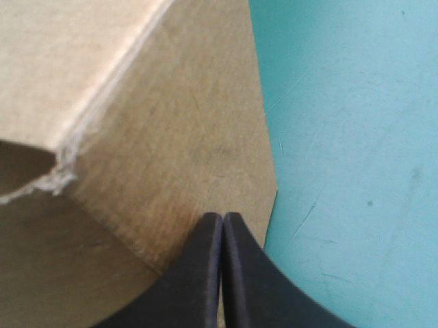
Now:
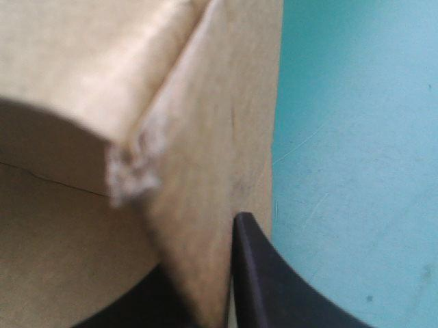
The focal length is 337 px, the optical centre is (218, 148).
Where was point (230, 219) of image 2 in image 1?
moved
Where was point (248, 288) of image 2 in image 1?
on the gripper
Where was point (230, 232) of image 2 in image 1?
moved
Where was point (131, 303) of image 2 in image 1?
on the gripper
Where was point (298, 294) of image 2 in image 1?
on the gripper
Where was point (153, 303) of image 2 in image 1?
on the gripper
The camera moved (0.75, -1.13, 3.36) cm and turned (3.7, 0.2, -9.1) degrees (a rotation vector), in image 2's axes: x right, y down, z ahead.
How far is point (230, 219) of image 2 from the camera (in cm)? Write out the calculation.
In image 1: it moved, so can't triangulate
Depth by eye: about 10.6 cm
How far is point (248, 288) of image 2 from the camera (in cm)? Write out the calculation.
In image 1: it moves with the camera, so can't triangulate
Depth by eye: about 7.5 cm
